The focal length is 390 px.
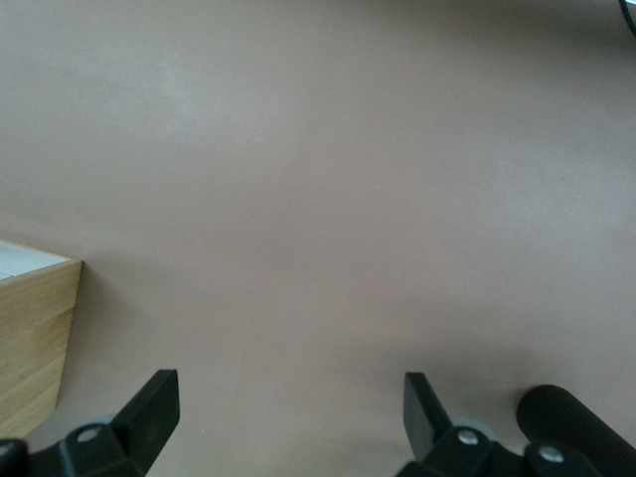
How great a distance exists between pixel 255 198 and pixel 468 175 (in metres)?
0.30

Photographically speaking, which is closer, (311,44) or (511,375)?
(311,44)

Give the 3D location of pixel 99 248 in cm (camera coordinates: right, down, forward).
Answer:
(-32.5, 1.3, 56.2)

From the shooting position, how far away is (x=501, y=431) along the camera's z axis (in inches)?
23.16

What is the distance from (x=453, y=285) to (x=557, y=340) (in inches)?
7.06

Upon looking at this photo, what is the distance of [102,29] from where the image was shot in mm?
515

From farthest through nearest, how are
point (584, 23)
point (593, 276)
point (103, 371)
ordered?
point (103, 371) > point (593, 276) > point (584, 23)

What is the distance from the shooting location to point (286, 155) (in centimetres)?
53.2

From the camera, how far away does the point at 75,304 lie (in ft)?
1.89

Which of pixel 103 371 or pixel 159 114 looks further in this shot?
pixel 103 371

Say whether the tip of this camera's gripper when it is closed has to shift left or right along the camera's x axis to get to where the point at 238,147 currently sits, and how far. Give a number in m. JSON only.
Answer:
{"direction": "left", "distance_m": 0.102}

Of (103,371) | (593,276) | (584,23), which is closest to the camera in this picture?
(584,23)

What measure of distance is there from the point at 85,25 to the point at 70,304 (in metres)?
0.39

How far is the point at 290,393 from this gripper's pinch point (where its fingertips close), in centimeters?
45.8

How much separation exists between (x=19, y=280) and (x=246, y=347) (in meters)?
0.30

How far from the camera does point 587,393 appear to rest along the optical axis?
0.57 m

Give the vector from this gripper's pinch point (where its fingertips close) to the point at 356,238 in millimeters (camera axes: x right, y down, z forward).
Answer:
(61, -61, 384)

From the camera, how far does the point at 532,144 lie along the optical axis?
522 mm

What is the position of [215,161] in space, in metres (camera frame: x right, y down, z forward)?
(-0.147, -0.110, 0.536)

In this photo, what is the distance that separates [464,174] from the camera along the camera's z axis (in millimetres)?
530

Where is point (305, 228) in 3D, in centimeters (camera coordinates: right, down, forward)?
(-2.1, -1.7, 54.7)

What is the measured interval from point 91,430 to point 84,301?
550mm

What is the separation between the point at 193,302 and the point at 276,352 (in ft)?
0.47

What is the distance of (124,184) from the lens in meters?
0.55

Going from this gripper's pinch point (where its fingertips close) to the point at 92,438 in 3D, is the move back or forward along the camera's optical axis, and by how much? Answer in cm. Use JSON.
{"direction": "back", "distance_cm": 5.7}

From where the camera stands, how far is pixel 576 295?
553 millimetres

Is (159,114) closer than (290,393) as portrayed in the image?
Yes
